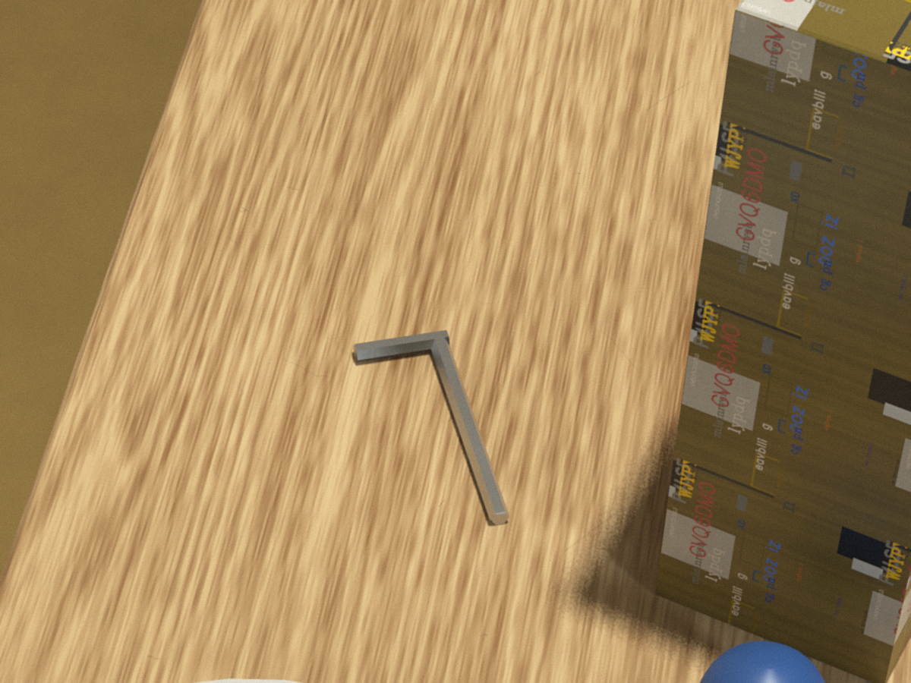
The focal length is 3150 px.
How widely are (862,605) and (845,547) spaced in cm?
2.1

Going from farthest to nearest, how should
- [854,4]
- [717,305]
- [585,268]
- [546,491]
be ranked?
1. [585,268]
2. [546,491]
3. [717,305]
4. [854,4]

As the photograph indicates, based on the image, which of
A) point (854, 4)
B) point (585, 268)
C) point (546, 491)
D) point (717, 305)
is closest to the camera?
point (854, 4)

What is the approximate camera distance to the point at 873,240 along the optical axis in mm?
747

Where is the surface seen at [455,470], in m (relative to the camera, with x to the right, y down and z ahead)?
(0.000, 0.037, 0.900)

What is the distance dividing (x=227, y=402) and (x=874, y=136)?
25.7cm

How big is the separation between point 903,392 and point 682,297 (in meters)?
0.185

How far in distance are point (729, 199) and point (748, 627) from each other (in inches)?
5.95

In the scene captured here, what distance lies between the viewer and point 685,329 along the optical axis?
944mm

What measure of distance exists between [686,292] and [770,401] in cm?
15.9

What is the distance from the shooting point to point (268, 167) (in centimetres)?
98.6

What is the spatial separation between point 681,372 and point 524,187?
90mm

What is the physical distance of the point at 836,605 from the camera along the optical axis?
838 mm

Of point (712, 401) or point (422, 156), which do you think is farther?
point (422, 156)

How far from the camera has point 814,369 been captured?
2.574 ft

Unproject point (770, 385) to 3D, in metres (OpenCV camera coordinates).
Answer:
(0.079, 0.011, 0.795)

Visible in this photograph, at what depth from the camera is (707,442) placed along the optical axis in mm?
820

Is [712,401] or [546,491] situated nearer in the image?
[712,401]

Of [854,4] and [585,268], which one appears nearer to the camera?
[854,4]

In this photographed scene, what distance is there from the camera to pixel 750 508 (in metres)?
0.829

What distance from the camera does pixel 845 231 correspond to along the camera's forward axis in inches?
29.52

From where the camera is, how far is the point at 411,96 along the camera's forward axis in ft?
3.322

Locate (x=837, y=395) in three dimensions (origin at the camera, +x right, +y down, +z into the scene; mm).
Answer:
(95, 13, 786)
